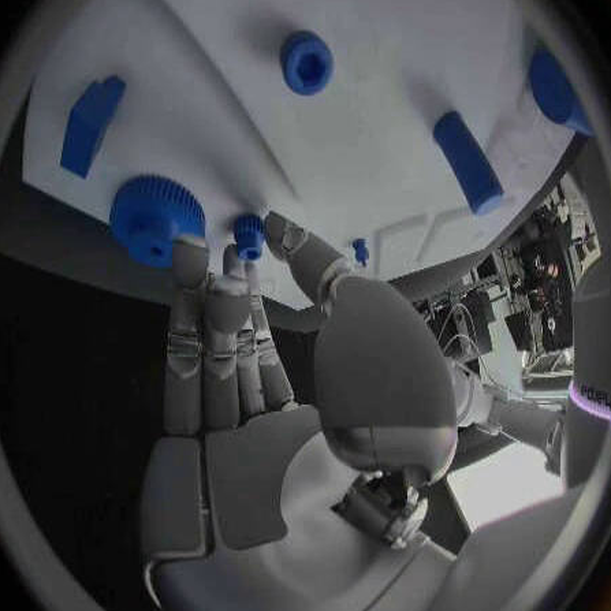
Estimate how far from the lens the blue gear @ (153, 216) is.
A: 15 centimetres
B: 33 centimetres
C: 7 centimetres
C: 7 centimetres
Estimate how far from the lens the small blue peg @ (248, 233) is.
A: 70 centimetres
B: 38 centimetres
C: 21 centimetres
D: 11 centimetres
D: 11 centimetres
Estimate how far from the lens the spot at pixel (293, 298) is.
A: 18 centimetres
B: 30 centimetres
B: 30 centimetres
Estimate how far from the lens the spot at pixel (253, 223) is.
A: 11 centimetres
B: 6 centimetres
A: 11 centimetres
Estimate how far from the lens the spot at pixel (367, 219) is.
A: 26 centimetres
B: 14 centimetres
B: 14 centimetres
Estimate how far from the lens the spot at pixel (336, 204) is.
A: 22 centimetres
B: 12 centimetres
B: 12 centimetres
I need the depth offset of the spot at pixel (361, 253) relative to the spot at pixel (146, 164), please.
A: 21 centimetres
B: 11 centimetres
B: 11 centimetres
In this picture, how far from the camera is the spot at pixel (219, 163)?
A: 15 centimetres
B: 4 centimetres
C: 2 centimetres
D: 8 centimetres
D: 8 centimetres
